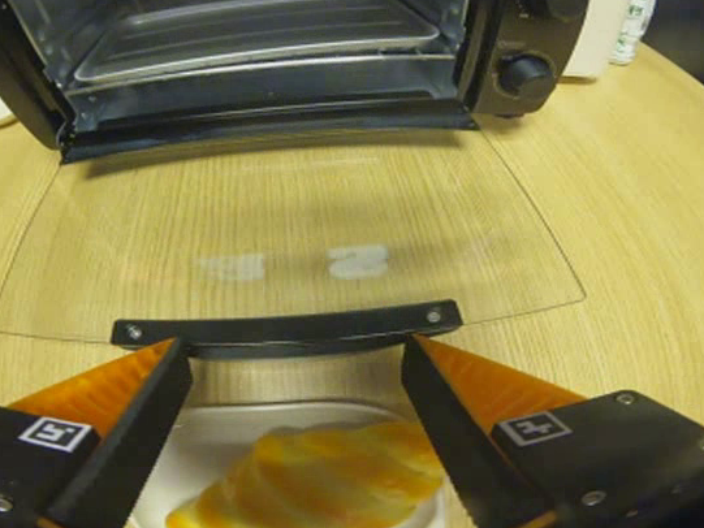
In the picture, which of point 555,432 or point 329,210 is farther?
point 329,210

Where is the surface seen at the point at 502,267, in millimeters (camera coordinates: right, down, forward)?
(90, 5, 243)

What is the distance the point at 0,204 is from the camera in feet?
0.817

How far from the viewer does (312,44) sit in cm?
23.6

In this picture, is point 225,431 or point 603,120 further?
point 603,120

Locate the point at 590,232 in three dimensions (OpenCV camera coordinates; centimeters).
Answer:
(16.4, -1.8, 25.9)

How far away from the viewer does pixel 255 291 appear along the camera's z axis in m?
0.229

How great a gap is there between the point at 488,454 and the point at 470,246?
0.179 meters

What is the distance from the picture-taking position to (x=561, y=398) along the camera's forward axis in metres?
0.107

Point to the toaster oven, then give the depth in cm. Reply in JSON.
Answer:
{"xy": [258, 24], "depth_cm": 26.2}

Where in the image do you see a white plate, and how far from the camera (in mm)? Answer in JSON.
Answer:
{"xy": [212, 453], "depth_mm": 165}

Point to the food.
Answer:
[316,485]

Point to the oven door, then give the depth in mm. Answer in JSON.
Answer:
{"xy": [284, 225], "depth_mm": 252}

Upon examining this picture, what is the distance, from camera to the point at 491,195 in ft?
0.891

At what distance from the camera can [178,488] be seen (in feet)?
0.501

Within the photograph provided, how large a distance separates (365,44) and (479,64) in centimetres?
7.6

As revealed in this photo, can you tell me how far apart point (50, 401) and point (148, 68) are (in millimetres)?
232

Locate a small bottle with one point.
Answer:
[635,4]

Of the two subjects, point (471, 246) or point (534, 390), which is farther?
point (471, 246)

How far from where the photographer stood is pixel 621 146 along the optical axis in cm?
31.0

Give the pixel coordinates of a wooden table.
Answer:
(687, 238)

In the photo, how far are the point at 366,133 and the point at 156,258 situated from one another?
0.582ft

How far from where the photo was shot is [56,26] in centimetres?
18.5
